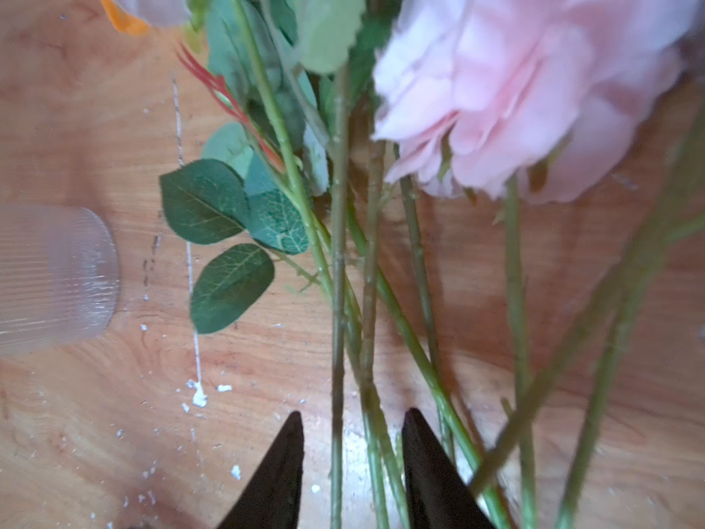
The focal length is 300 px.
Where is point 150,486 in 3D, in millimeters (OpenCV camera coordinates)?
(-131, 135, 197)

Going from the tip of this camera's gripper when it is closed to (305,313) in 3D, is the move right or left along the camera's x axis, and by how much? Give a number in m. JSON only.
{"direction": "left", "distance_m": 0.022}

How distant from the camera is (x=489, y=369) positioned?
4.48 inches

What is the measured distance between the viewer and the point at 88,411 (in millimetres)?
220

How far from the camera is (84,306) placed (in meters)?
0.188

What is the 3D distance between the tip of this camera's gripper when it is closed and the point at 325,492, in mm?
75

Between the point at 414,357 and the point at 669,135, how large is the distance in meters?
0.106

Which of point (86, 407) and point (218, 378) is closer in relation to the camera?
point (218, 378)

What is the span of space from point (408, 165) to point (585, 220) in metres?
0.068

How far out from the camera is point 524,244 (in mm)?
107

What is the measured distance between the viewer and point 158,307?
0.185 metres

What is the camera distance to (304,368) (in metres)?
0.146

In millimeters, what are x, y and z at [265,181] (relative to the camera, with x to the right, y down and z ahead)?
(-36, -32, 121)

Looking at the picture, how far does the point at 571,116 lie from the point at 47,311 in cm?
25.5

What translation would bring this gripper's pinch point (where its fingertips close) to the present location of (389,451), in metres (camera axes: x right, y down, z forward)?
(0.015, 0.019, 0.019)

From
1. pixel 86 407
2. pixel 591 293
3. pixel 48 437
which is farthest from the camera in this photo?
pixel 48 437

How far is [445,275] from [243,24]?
116 millimetres

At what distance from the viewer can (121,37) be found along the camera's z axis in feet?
0.610

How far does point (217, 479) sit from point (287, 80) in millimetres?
197

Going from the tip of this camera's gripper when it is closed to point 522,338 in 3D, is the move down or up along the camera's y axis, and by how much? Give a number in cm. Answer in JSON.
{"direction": "up", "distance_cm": 2.2}

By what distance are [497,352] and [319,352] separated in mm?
77

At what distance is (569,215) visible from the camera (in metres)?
0.101

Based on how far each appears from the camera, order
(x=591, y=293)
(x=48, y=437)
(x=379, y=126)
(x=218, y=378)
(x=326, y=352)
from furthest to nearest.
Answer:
1. (x=48, y=437)
2. (x=218, y=378)
3. (x=326, y=352)
4. (x=591, y=293)
5. (x=379, y=126)

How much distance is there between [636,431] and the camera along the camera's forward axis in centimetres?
9.8

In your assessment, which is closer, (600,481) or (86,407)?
(600,481)

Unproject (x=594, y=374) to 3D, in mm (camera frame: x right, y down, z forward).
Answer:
(82, 35, 101)
